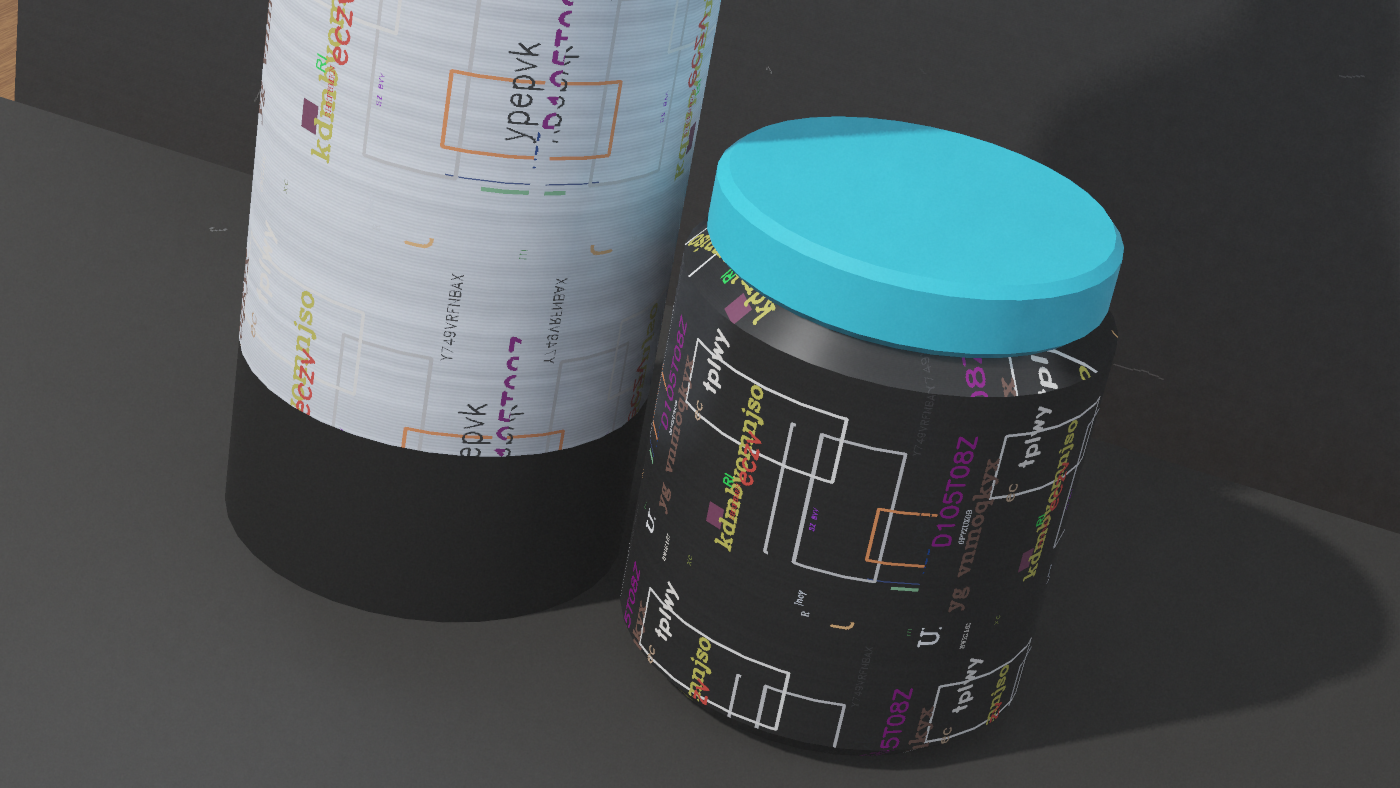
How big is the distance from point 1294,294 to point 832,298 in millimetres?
256

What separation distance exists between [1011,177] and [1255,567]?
0.15 m

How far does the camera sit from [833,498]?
17.30 inches

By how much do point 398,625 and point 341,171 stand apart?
9.7cm

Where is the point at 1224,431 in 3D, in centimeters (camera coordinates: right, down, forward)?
(14.7, 1.0, 66.5)

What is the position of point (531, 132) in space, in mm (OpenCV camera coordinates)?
(-31, -48, 440)

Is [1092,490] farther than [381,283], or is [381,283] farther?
[1092,490]

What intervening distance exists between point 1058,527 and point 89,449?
0.21 metres

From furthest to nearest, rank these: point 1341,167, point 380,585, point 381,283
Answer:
point 1341,167, point 380,585, point 381,283

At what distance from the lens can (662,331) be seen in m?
0.62

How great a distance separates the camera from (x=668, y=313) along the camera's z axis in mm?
634

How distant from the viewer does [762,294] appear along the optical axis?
1.438ft

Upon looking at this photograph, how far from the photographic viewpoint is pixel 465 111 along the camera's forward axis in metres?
0.44

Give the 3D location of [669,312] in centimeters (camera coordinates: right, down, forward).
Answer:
(-0.8, -2.2, 63.5)

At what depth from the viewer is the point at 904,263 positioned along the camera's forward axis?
16.79 inches

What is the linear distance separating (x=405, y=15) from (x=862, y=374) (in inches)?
4.14

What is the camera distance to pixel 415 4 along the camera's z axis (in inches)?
16.87

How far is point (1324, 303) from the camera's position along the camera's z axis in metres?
0.64

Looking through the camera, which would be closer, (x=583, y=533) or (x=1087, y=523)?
(x=583, y=533)

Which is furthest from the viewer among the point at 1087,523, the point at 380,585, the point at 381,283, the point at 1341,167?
the point at 1341,167

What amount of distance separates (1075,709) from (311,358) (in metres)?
0.17

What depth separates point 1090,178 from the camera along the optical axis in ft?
2.13
